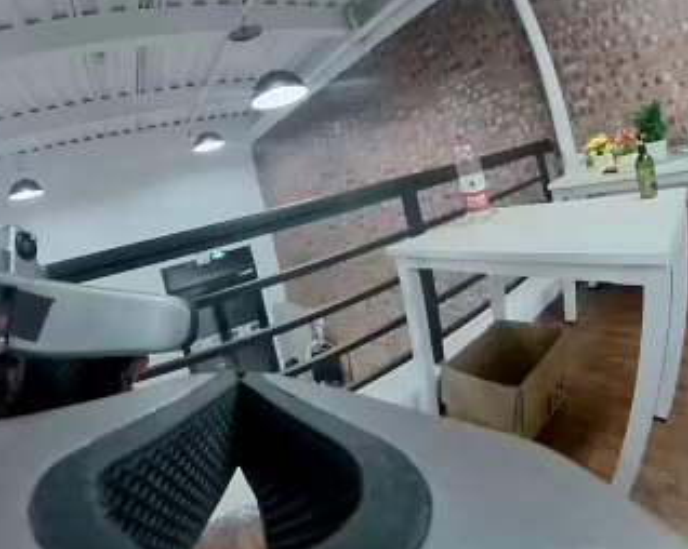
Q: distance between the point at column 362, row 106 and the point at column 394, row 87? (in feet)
1.8
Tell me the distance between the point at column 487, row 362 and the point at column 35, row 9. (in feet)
12.2
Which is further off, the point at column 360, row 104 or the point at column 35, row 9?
point at column 360, row 104
